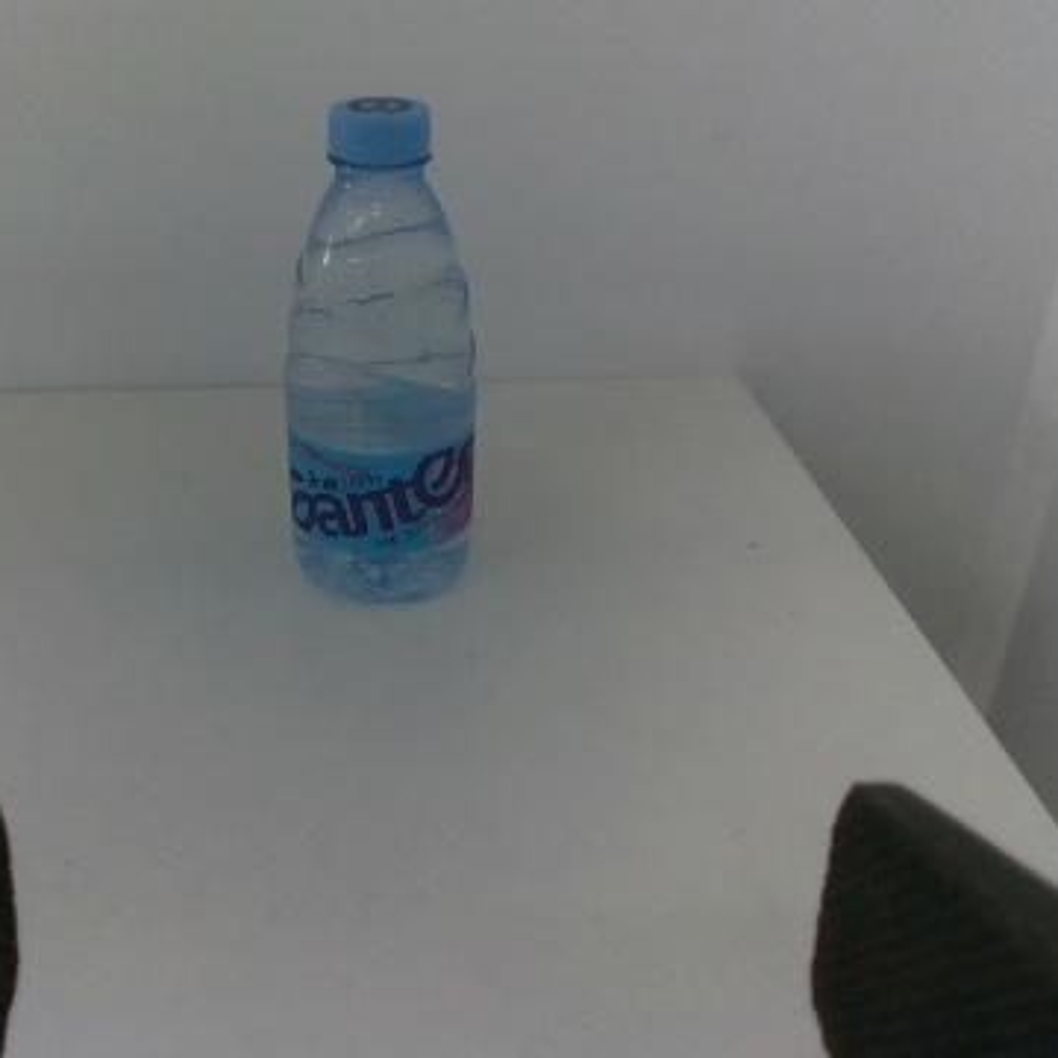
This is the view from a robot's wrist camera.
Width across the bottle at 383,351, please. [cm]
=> 6.0 centimetres
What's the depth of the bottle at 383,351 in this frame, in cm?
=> 41.6 centimetres
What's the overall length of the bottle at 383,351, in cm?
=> 16.4 centimetres
